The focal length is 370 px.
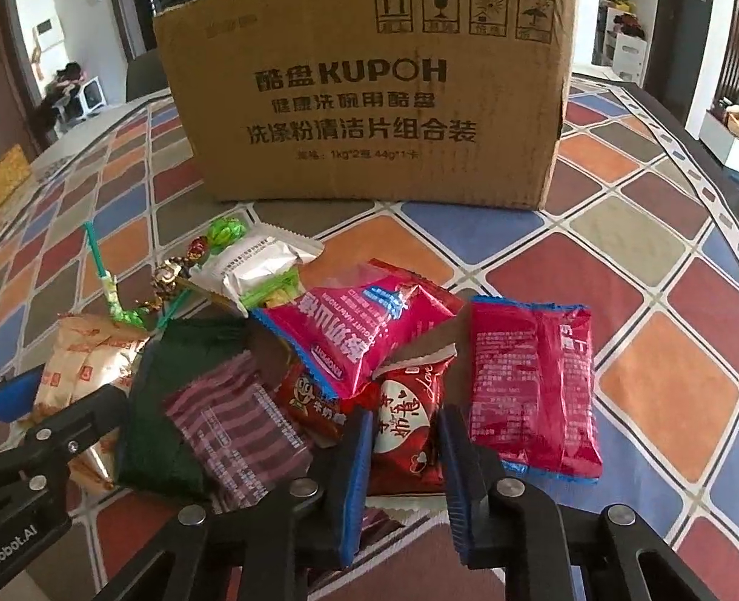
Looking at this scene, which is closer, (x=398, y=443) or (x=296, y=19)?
(x=398, y=443)

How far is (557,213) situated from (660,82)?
3.525 meters

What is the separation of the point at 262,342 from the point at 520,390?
0.373ft

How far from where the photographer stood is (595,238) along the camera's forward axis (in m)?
0.192

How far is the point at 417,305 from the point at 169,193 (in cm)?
26.7

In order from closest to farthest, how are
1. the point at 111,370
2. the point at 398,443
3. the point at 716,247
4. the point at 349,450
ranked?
the point at 349,450
the point at 398,443
the point at 111,370
the point at 716,247

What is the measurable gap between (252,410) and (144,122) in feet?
2.055

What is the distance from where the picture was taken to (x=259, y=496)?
0.366 ft

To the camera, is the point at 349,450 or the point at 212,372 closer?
the point at 349,450

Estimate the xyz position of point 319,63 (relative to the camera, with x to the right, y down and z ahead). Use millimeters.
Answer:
(-28, -120, 162)

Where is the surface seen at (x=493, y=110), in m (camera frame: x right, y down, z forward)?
(0.060, -0.097, 0.164)

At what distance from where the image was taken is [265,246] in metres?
0.180

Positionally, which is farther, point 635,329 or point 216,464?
point 635,329

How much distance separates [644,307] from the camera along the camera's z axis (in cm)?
15.5

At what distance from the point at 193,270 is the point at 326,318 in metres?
0.093

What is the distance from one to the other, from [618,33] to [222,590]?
12.234ft

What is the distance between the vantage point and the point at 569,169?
0.797 ft

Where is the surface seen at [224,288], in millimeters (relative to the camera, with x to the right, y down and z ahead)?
(-66, -6, 162)

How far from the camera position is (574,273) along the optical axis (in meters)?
0.176

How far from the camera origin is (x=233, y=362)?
156 mm

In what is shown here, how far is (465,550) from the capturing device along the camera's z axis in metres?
0.059

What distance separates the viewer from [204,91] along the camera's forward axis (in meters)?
0.183

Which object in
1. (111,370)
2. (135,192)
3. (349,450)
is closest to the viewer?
(349,450)
